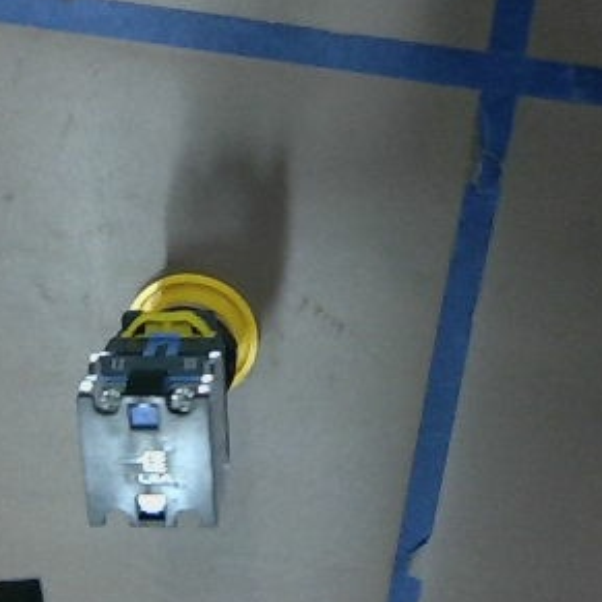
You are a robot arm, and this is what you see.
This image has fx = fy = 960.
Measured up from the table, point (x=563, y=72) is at 0.0 inches.
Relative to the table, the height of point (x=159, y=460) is 3.0 inches.
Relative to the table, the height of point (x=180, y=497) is 3.0 inches.
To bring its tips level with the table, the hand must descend 5.0 inches.
